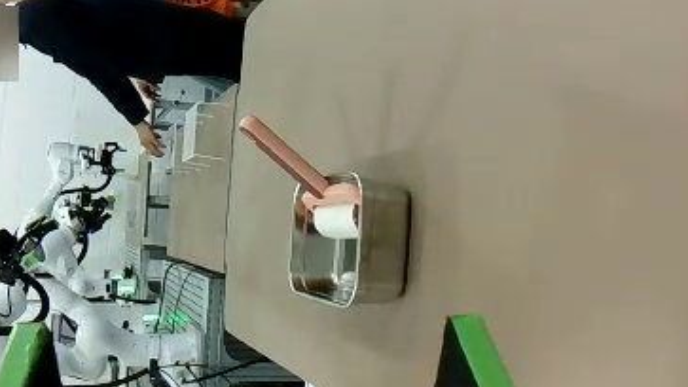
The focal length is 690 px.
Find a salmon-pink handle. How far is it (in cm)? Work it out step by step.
Location: (270, 143)
Endpoints: (242, 119), (323, 190)
Apparent span = sqrt((323 - 242)^2 + (190 - 119)^2) = 108 px
Actual span: about 10.7 cm
Depth = focal length * actual span / apparent span = 690 * 10.7 / 108 = 68.4 cm
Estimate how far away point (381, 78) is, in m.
0.722
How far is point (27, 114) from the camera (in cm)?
487.2
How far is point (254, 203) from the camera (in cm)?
112.3
